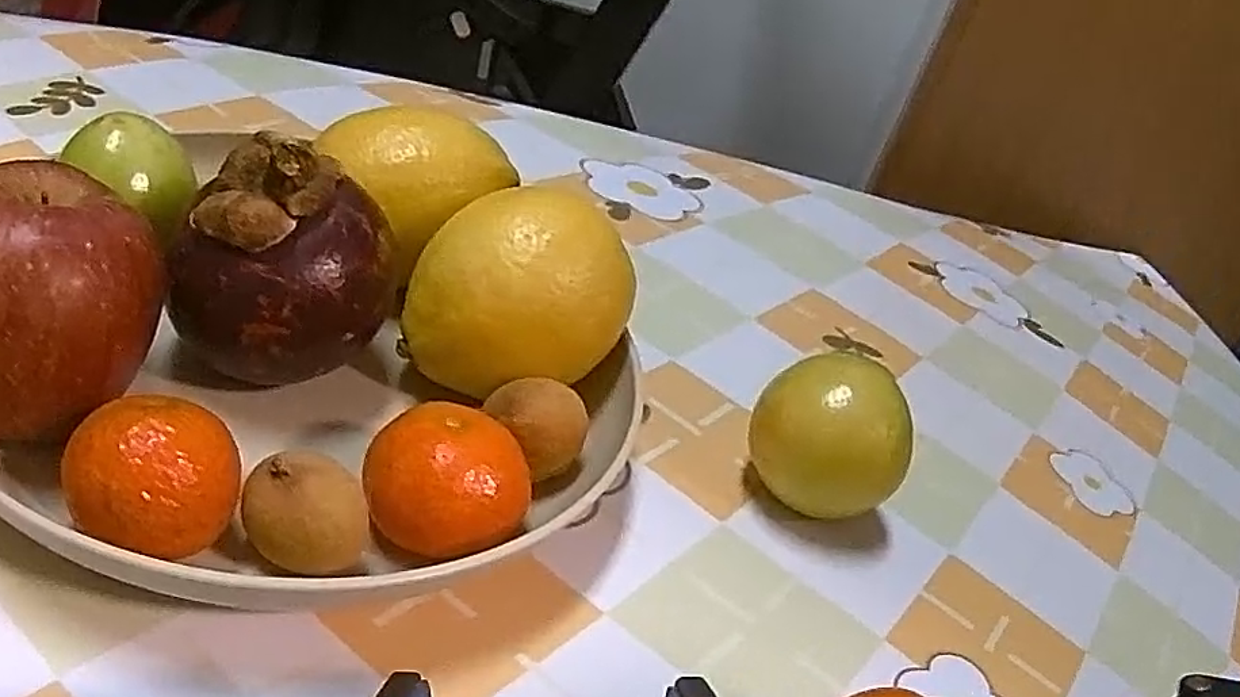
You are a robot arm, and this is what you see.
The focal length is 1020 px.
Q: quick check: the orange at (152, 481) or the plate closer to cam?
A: The orange, it seems.
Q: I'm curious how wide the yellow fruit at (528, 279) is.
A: 2.4 inches
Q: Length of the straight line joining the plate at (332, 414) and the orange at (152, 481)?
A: Roughly 2.9 inches in a straight line.
